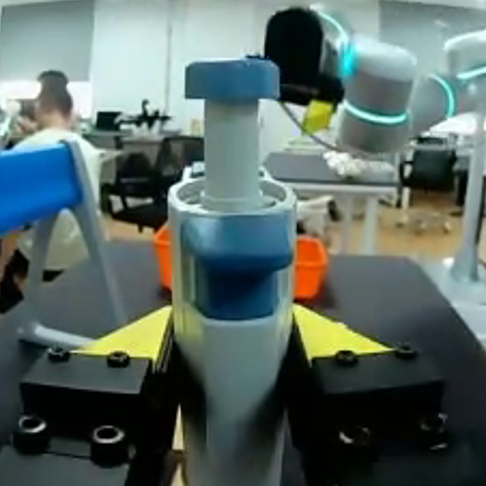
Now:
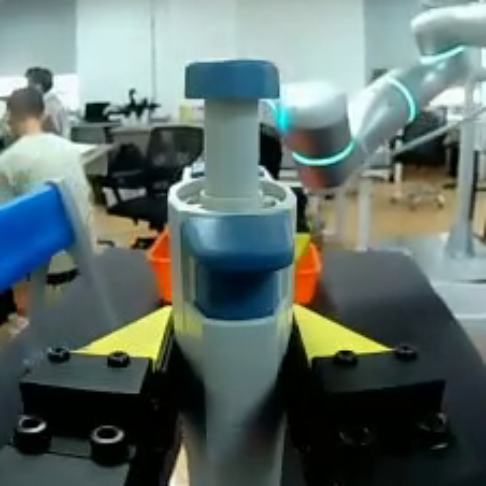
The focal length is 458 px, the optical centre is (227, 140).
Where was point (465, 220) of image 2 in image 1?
[471, 245]
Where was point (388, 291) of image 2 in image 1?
[391, 294]
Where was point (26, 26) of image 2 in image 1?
[44, 31]
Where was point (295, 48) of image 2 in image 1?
hidden
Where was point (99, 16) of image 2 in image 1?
[117, 25]
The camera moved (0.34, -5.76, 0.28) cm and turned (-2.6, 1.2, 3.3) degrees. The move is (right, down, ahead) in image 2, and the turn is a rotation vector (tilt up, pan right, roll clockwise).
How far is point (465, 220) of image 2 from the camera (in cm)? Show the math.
Same point in image 1: (471, 245)
Lens distortion: too large to triangulate
Depth by eye ≈ 249.3 cm
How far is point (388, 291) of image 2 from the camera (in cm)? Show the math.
Same point in image 1: (391, 294)
Lens distortion: too large to triangulate
Depth by eye ≈ 77.1 cm
